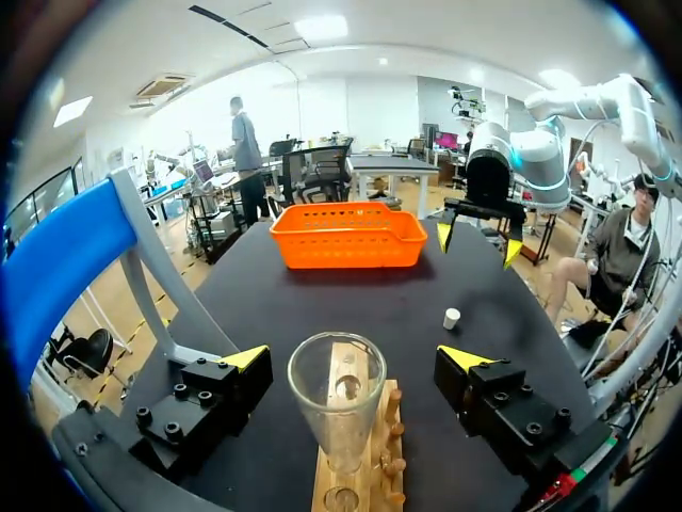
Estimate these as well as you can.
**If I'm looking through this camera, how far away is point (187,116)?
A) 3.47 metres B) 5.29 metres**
A

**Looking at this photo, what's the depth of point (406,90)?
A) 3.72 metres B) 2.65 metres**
A

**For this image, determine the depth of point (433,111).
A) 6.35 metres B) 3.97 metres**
B

